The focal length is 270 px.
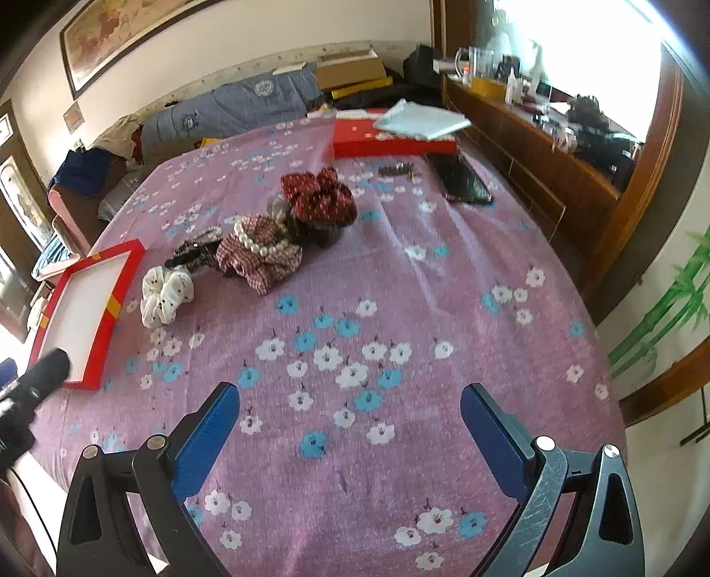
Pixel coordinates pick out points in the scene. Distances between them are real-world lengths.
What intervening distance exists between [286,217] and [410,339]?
194mm

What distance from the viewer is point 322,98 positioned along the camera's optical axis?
114.0 cm

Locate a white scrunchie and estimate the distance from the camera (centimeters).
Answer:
(165, 295), 25.3 centimeters

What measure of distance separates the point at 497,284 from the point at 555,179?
0.348 meters

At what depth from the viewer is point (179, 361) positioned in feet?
0.817

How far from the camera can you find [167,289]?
255 millimetres

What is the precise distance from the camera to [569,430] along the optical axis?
0.552 feet

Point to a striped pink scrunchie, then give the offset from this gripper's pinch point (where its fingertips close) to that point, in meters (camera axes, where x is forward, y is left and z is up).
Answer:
[262, 262], offset (0.144, 0.093, 0.083)

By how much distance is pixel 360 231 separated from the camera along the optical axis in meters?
0.331

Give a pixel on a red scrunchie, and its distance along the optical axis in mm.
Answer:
(317, 195), 269 mm

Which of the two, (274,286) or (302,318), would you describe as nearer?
(302,318)

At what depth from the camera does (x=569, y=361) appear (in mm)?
203

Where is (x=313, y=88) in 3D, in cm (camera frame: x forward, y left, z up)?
(120.0, 21.1, 126.0)

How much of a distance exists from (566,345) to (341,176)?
40.2cm

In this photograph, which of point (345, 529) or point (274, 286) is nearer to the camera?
point (345, 529)

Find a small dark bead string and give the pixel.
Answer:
[397, 170]

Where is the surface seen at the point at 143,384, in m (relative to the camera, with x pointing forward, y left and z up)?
(0.234, 0.233, -0.088)

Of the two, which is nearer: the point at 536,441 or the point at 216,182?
the point at 536,441

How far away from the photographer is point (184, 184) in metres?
0.500

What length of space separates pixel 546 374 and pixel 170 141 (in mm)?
2194

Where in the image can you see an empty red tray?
(113, 311)

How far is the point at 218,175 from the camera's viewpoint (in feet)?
1.608
